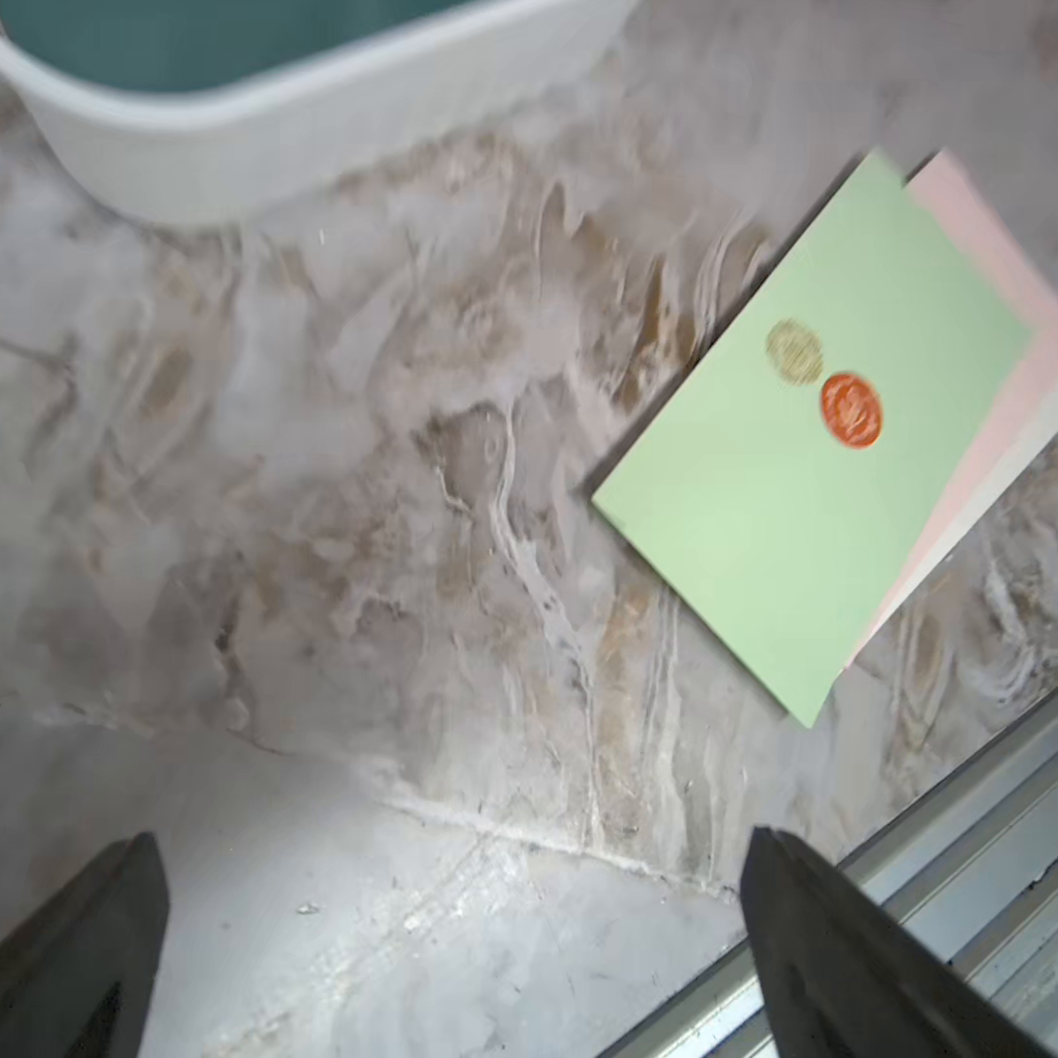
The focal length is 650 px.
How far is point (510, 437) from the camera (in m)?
0.237
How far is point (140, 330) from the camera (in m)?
0.212
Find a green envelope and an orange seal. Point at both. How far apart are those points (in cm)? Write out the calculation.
Green envelope: at (772, 518), depth ≈ 25.5 cm
Orange seal: at (850, 401), depth ≈ 27.7 cm
Offset across the image ≈ 6.4 cm
Depth offset = 27.7 - 25.5 = 2.2 cm
Straight-line distance = √(offset across the image² + depth offset²) = √(6.4² + 2.2²) = 6.8 cm
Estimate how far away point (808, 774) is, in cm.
23.9
